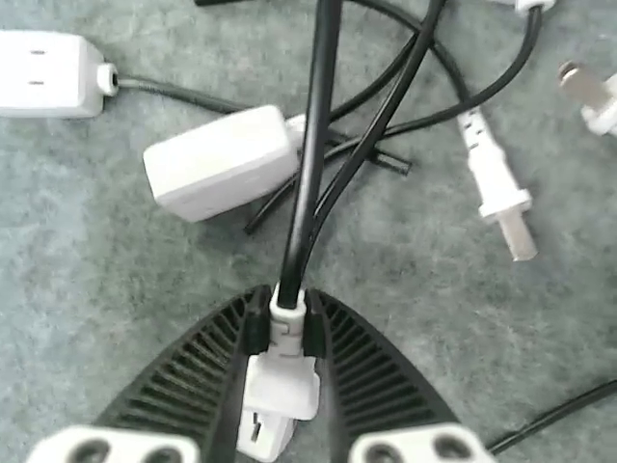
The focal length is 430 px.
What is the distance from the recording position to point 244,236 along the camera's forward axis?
6.73 inches

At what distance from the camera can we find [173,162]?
14.8 cm

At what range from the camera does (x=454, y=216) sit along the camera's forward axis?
0.15 metres

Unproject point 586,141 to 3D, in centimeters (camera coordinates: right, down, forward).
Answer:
(8.7, -3.0, 14.2)

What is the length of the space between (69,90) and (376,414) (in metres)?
0.17

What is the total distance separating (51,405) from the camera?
0.19 m

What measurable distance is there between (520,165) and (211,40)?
131mm

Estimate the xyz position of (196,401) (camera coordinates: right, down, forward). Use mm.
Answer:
(-24, 33, 85)

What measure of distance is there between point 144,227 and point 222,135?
6.3 cm

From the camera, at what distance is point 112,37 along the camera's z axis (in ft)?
0.64

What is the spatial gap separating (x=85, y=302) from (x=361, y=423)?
0.494 feet

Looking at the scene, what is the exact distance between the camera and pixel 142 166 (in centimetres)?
18.5

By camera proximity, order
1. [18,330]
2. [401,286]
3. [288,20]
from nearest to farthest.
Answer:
[401,286] < [288,20] < [18,330]

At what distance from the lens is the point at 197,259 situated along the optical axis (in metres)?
0.17

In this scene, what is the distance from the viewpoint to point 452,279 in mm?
149

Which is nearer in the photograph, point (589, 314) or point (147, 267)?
point (589, 314)

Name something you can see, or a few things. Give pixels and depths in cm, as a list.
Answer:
- white two-prong plug (281, 387): 12.8 cm
- grey desk (97, 290): 18.6 cm
- loose plug (496, 184): 13.1 cm

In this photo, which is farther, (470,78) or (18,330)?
(18,330)
